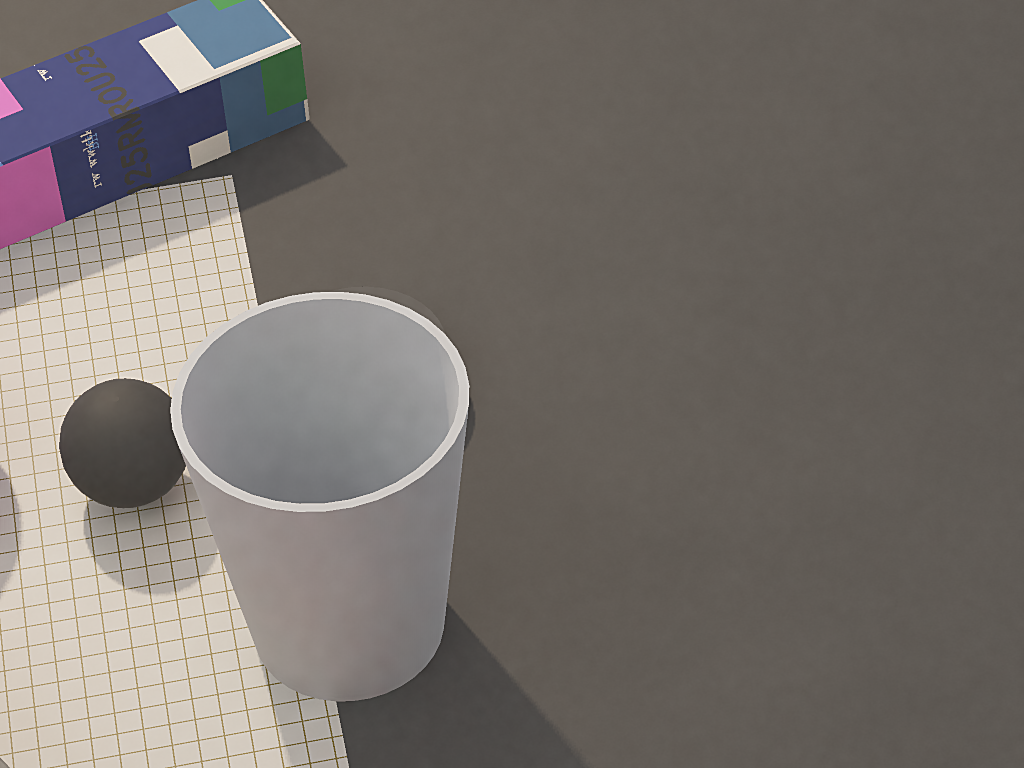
Q: How long would the cup be if I held it up to a ruler?
A. 127 millimeters
B. 75 millimeters
C. 44 millimeters
A: A
Q: If I'm looking through this camera, how far away is the cup?
A. 1900 millimeters
B. 4125 millimeters
C. 875 millimeters
A: C
Q: Can you estimate how wide the cup actually is?
A. 49 millimeters
B. 30 millimeters
C. 80 millimeters
A: C
